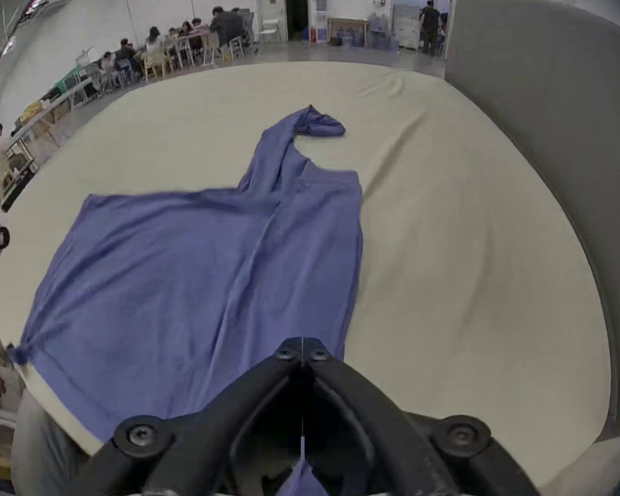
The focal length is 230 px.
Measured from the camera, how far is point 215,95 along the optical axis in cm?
65.8

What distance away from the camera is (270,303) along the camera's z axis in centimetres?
24.0

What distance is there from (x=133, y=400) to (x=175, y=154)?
1.551 feet

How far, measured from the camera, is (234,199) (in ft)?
1.052

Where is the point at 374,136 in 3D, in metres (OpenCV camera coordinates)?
(0.140, -0.236, 0.443)

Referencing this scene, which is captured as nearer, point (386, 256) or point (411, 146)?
point (386, 256)

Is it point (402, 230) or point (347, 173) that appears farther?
point (347, 173)

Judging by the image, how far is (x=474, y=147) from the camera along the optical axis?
44.0 cm

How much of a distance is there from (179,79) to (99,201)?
3.583 feet

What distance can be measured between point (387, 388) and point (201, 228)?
298 millimetres

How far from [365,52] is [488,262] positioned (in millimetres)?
5642

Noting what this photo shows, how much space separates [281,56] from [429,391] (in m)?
5.013

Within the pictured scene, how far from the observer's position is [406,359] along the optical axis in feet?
0.682

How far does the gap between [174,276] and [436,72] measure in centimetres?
522.7

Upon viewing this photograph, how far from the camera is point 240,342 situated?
218mm

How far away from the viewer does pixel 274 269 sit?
258 mm

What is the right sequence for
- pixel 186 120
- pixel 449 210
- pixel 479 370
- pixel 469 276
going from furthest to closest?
1. pixel 186 120
2. pixel 449 210
3. pixel 469 276
4. pixel 479 370

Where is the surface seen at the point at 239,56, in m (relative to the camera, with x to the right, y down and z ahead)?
(-1.428, -3.940, 3.530)

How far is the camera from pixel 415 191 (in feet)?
1.130

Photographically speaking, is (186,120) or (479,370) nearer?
(479,370)

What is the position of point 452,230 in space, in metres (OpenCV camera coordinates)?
(0.209, -0.024, 0.299)

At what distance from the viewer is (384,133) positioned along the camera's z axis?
45.2cm

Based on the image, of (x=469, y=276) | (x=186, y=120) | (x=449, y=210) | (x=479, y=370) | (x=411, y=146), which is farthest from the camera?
(x=186, y=120)
